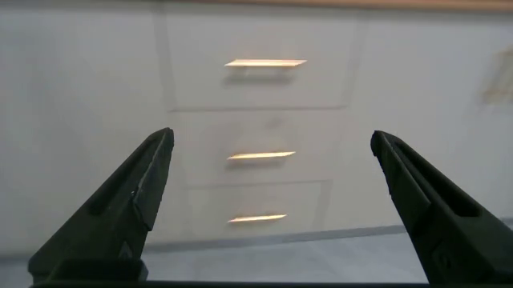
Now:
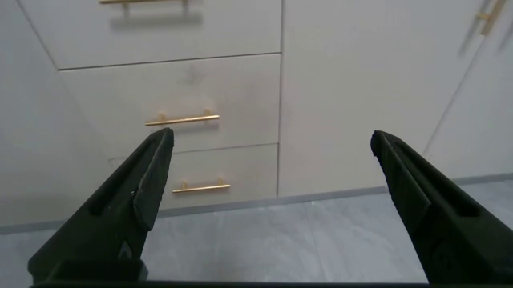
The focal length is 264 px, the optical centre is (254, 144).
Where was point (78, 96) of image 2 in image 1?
[182, 135]
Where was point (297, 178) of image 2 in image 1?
[338, 212]
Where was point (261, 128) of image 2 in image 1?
[317, 166]
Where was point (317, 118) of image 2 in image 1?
[361, 158]
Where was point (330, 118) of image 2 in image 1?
[372, 158]
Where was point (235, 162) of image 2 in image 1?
[289, 196]
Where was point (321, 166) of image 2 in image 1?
[359, 202]
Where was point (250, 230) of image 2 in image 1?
[296, 264]
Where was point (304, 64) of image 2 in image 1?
[358, 114]
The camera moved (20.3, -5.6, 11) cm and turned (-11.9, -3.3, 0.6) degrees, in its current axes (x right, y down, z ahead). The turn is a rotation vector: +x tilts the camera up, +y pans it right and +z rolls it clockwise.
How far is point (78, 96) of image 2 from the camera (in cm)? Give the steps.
In image 1: (182, 135)
Lens distortion: small
Without the rotation = (182, 135) rotated by (11.9, 3.3, -0.6) degrees = (196, 80)
Disparity in x = 196 - 78 = 118 px
Pixels from centre = 196 - 254 = -58 px
Depth = (focal length * move right - pixels from centre * move ahead) / disparity = (264 * 20.3 - (-58) * 11) / 118 = (5359.2 - (-638)) / 118 = 5997.2 / 118 = 50.8 cm
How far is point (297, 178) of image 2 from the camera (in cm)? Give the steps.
In image 1: (338, 212)
Lens distortion: small
Without the rotation = (338, 212) rotated by (11.9, 3.3, -0.6) degrees = (353, 156)
Disparity in x = 353 - 297 = 56 px
Pixels from centre = 353 - 254 = 99 px
Depth = (focal length * move right - pixels from centre * move ahead) / disparity = (264 * 20.3 - 99 * 11) / 56 = (5359.2 - 1089) / 56 = 4270.2 / 56 = 76.3 cm
